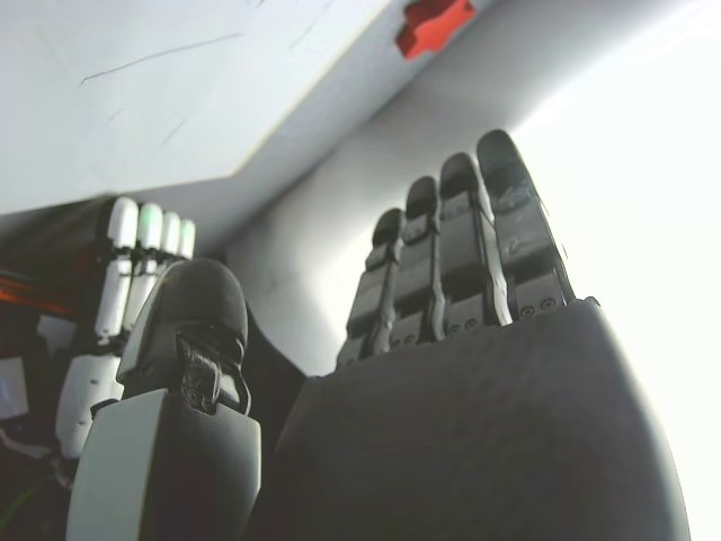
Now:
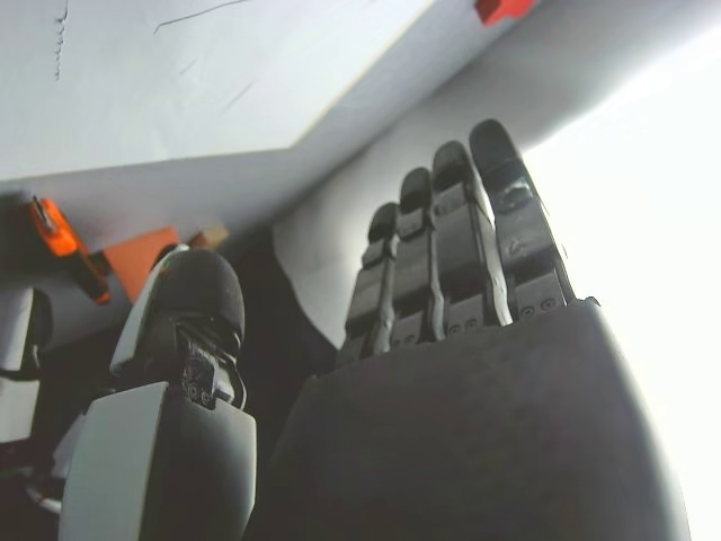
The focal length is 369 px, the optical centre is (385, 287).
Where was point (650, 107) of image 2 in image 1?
[563, 126]
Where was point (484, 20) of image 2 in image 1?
[405, 55]
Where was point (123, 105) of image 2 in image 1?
[54, 149]
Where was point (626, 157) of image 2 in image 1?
[548, 171]
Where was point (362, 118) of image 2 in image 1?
[302, 145]
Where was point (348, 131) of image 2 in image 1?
[291, 156]
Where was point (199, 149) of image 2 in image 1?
[138, 183]
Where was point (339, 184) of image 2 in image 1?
[289, 205]
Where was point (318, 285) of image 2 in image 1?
[275, 306]
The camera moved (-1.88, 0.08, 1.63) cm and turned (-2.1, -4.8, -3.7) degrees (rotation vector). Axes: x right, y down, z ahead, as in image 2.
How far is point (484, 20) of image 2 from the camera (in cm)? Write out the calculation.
Same point in image 1: (405, 55)
Lens distortion: small
With the camera's turn undone = (405, 55) rotated by (2.1, 4.8, 3.7) degrees = (453, 36)
Parallax in x = 453 - 484 = -31 px
Pixels from centre = 453 - 385 = 68 px
Depth = (focal length × move right - pixels from centre × move ahead) / parallax = (369 × (-1.88) - 68 × 1.63) / (-31) = (-693.72 - 110.84) / (-31) = -804.56 / (-31) = 26.0 cm
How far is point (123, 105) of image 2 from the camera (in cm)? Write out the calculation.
Same point in image 1: (54, 149)
Lens distortion: small
With the camera's turn undone = (54, 149) rotated by (2.1, 4.8, 3.7) degrees = (111, 124)
Parallax in y = 124 - 105 = 19 px
Pixels from centre = 124 - 287 = -163 px
Depth = (focal length × move down - pixels from centre × move ahead) / parallax = (369 × 0.08 - (-163) × 1.63) / 19 = (29.52 - (-265.69)) / 19 = 295.21 / 19 = 15.5 cm
